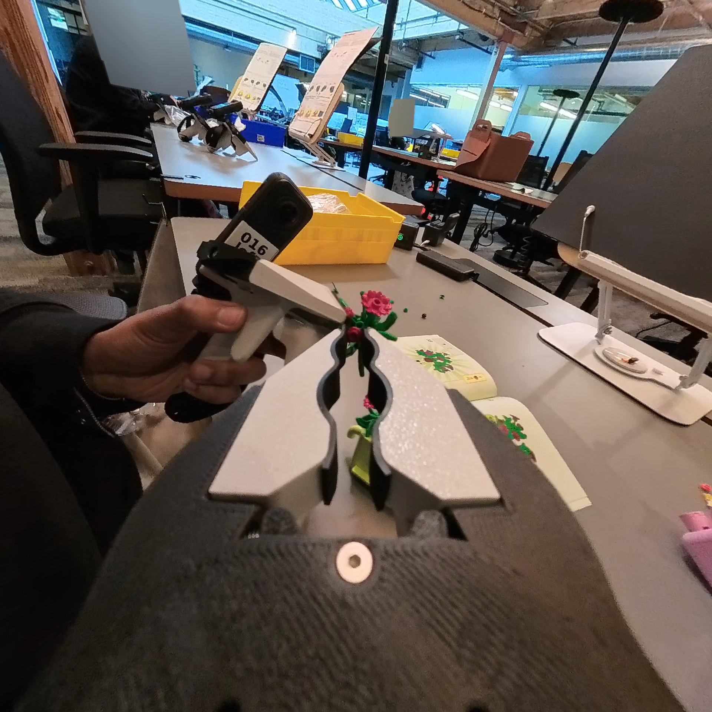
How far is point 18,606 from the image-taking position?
0.449ft

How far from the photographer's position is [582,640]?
0.042 meters

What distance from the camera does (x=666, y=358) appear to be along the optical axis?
0.540 m

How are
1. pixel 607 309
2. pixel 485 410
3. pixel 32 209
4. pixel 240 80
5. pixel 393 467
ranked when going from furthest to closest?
pixel 240 80, pixel 32 209, pixel 607 309, pixel 485 410, pixel 393 467

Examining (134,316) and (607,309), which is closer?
(134,316)

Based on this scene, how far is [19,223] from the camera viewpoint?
82.0 centimetres

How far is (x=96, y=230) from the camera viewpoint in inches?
34.14

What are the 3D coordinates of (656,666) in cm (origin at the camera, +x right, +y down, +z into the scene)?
(18.8, 19.4, 18.6)

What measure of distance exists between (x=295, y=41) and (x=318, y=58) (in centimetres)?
40.2

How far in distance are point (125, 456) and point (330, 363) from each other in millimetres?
254

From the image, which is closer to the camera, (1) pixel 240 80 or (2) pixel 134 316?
(2) pixel 134 316

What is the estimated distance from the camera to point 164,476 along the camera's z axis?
68 millimetres

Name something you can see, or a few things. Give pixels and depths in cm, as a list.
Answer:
- green flower sprig (372, 316): 14.1 cm

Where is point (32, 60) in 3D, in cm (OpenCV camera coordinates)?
(-125.1, -114.4, 115.5)

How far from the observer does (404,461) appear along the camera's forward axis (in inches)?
2.80

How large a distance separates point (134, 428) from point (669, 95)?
0.820 metres

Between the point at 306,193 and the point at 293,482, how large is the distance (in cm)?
75.1

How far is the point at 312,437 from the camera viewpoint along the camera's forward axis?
78 millimetres
